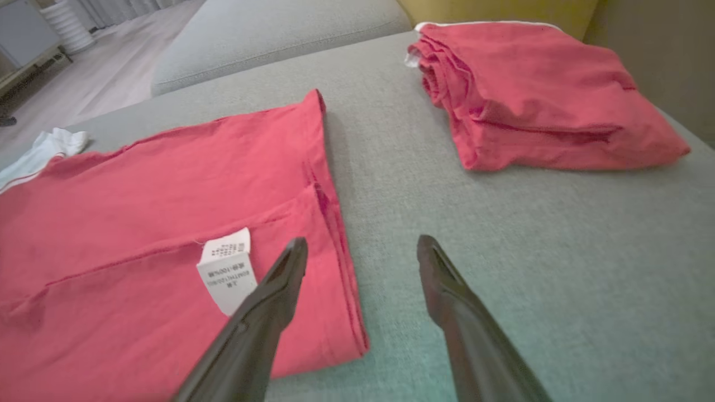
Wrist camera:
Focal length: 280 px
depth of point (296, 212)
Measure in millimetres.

approx. 167 millimetres

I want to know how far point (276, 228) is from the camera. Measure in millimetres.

approx. 167 millimetres

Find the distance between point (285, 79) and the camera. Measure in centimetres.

approx. 31.1 centimetres

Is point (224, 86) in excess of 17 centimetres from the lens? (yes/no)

yes

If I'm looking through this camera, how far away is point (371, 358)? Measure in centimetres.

approx. 13.7 centimetres

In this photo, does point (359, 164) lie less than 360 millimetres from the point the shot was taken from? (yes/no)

yes

